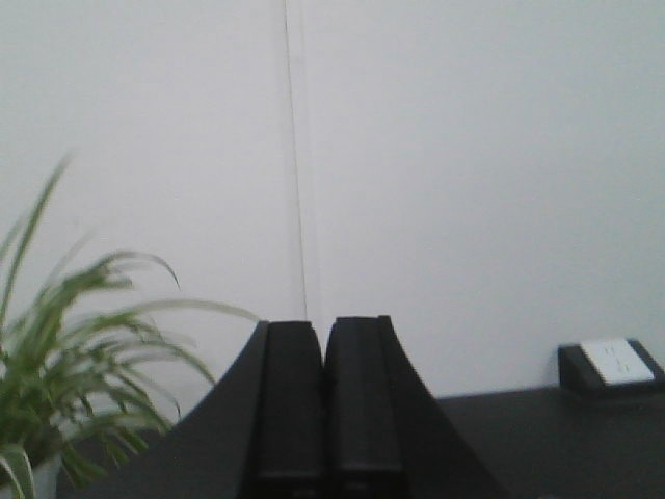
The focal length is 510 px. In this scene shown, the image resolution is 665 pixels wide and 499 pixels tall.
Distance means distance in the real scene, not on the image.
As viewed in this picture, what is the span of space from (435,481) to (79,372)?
0.523m

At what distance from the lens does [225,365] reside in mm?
845

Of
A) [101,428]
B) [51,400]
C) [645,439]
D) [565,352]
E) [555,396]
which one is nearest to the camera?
[51,400]

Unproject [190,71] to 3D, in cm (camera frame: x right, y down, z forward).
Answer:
(-21.2, -25.1, 82.3)

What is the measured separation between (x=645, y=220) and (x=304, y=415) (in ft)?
3.379

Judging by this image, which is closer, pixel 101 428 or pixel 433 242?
pixel 101 428

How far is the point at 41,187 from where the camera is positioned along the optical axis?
2.607ft

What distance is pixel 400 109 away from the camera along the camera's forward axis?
0.869m

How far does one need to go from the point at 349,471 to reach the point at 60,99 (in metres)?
0.865

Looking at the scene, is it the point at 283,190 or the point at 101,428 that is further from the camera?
the point at 283,190

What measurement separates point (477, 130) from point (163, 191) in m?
0.537

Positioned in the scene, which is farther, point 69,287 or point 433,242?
point 433,242

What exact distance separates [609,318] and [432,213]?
380 millimetres

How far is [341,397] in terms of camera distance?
87 millimetres

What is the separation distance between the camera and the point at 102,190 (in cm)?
81.3

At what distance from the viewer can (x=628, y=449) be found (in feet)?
2.085

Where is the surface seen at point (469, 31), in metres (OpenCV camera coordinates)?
(0.248, -0.334, 0.879)

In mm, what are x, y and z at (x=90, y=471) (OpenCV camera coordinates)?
(-244, 256, 542)

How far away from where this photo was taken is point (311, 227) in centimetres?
85.7

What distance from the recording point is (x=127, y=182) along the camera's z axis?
0.817m

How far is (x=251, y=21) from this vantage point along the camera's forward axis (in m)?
0.833

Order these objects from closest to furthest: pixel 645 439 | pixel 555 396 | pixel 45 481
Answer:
pixel 45 481
pixel 645 439
pixel 555 396

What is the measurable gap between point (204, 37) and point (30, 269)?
0.455 meters
